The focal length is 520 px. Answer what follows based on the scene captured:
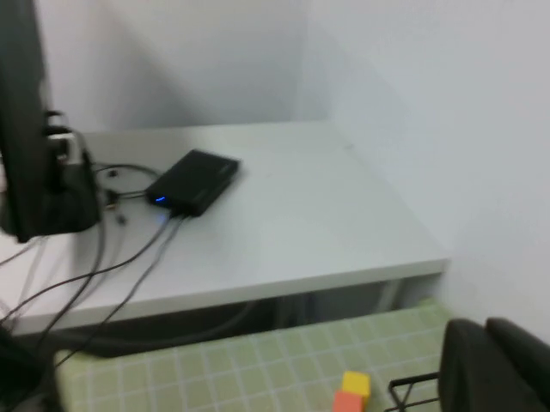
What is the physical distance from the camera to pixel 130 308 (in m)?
0.816

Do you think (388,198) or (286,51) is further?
(286,51)

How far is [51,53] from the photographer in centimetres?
139.7

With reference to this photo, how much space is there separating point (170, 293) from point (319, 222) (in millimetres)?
331

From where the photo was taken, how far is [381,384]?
0.754m

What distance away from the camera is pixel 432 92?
924 millimetres

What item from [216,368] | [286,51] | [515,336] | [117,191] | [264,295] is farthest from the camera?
[286,51]

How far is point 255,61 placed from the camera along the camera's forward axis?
154.3 centimetres

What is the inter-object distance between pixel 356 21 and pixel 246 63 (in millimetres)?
446

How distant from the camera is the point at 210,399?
713mm

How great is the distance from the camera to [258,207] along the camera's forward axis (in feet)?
3.436

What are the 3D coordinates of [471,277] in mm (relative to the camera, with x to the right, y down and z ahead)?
(333, 102, 882)

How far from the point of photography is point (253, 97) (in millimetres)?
1612

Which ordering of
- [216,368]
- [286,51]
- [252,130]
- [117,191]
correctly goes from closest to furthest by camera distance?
1. [216,368]
2. [117,191]
3. [252,130]
4. [286,51]

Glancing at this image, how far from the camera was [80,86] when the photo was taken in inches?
57.88

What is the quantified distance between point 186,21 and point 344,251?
2.794ft

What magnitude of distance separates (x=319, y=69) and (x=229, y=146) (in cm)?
38.0

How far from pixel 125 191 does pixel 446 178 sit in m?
0.620

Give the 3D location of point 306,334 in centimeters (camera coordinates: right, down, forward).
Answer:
(5.2, 18.5, 82.2)

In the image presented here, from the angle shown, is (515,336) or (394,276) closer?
(515,336)

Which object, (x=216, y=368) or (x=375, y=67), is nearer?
(x=216, y=368)

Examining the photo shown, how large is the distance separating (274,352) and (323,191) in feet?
1.401

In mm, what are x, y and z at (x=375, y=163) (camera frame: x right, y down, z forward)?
(229, -122, 1175)
